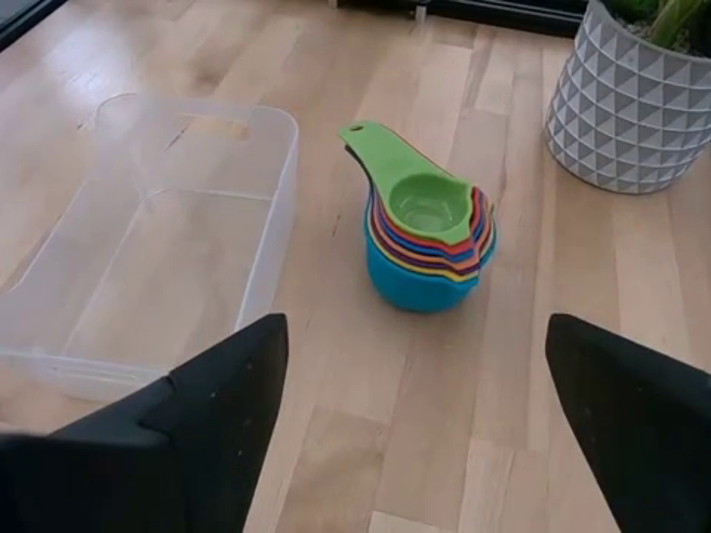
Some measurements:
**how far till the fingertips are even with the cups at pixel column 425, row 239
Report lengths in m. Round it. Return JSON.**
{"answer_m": 0.18}

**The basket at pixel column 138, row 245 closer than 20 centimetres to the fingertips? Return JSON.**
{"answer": false}

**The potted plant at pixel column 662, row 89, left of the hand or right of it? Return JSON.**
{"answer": "right"}

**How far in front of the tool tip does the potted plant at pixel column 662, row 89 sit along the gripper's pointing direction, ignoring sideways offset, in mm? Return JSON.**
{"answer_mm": 256}

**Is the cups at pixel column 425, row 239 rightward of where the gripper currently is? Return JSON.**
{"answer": true}

